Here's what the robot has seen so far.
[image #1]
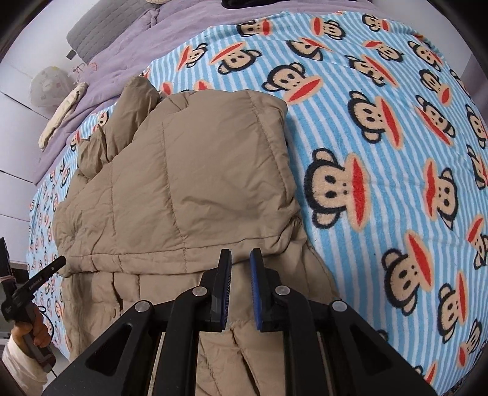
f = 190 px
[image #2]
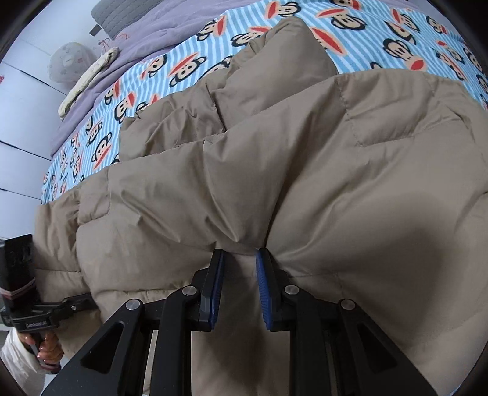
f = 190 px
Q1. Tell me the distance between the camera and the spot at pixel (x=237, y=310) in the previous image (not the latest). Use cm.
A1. The depth is 14.0 centimetres.

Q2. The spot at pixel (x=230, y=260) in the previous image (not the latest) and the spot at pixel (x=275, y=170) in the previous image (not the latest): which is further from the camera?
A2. The spot at pixel (x=275, y=170) in the previous image (not the latest) is more distant.

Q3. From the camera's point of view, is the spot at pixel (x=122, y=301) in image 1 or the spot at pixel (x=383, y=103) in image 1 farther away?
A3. Farther: the spot at pixel (x=122, y=301) in image 1

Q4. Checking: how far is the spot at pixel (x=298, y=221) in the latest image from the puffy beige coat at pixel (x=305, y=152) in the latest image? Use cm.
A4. ~3.7 centimetres

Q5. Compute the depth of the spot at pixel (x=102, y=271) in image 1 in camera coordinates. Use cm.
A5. Around 22.0 centimetres.

